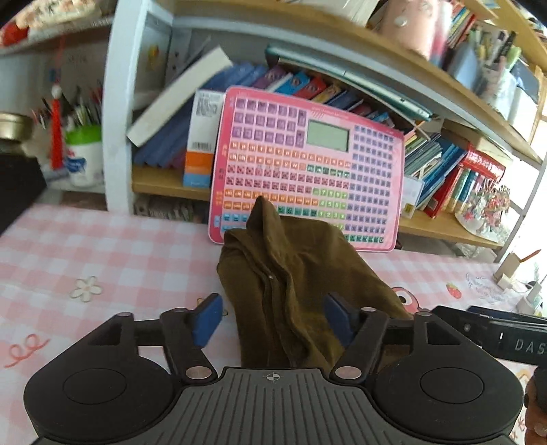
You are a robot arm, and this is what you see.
The difference in camera distance, pixel 476,206 minus pixel 169,382, is 41cm.
The segment joining pixel 209,278 and pixel 332,188 has a length of 21cm.
The range from the camera to pixel 409,245 is 47cm.
